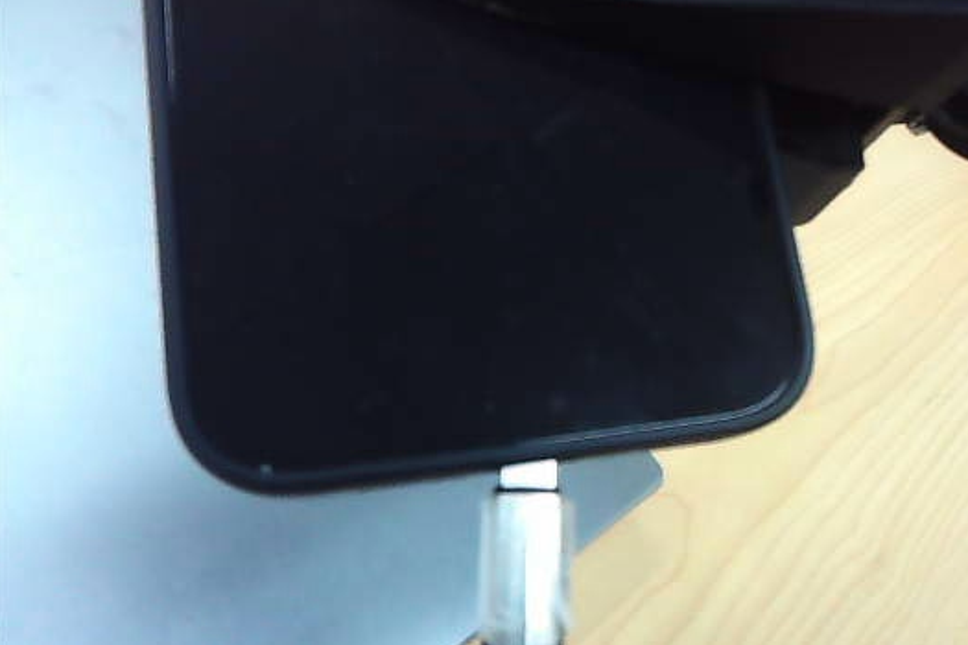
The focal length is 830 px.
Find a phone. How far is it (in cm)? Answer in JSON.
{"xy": [467, 240], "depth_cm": 10.2}
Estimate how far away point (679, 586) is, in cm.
23.7
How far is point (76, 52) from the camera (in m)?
0.216
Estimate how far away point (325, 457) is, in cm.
9.4
